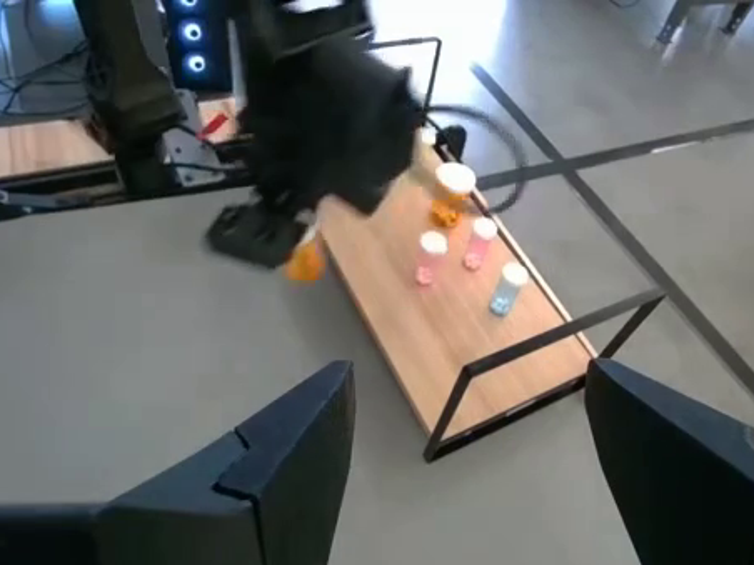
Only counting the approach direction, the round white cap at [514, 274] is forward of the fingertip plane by four hundred twenty millimetres.
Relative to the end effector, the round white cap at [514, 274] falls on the right.
